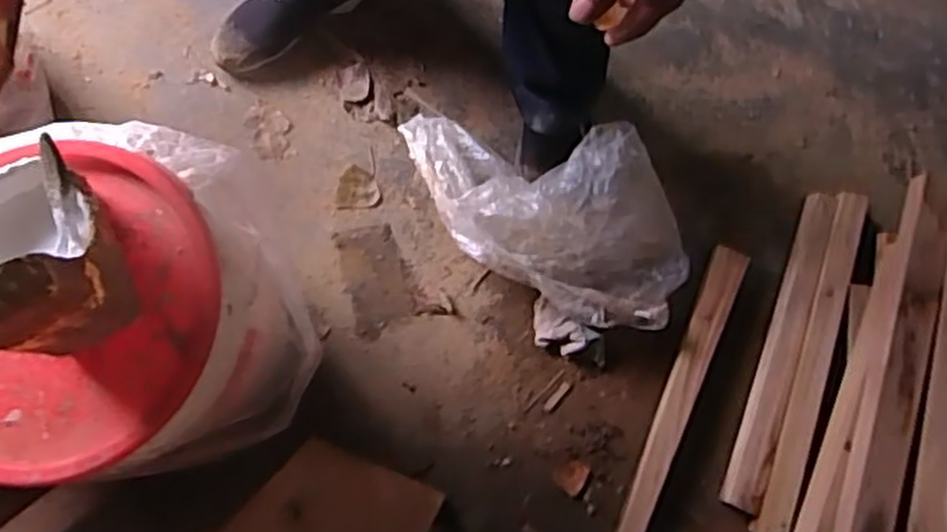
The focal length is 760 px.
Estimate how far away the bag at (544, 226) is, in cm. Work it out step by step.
Edges: (399, 126), (667, 322)
Physical span ≈ 43.7 cm
Span in pixels = √((667 − 399)² + (322 − 126)²) = 332 px
Depth = focal length × physical span / span in pixels = 760 × 43.7 / 332 = 100.0 cm
